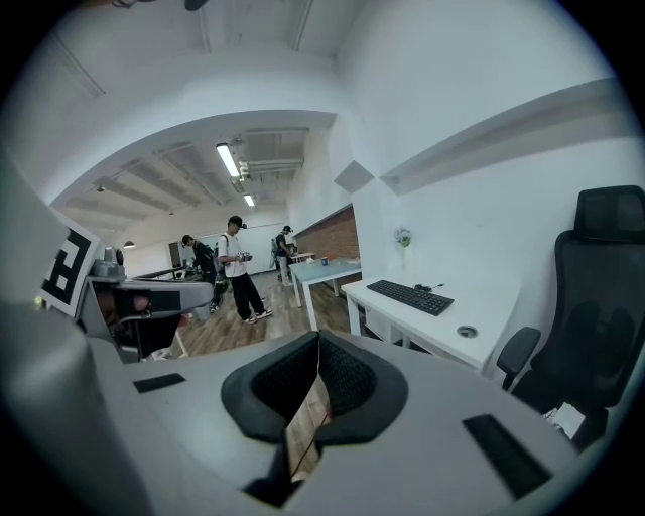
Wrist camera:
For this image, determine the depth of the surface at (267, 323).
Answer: About 204 cm
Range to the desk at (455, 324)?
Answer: About 37 cm
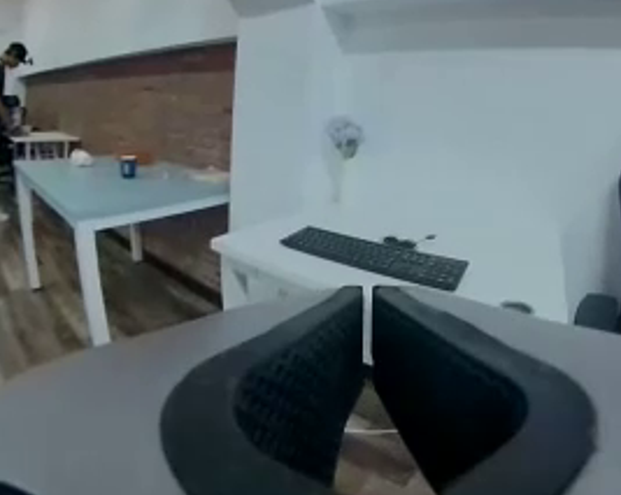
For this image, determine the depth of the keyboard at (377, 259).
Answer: About 81 cm
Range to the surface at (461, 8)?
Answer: About 86 cm
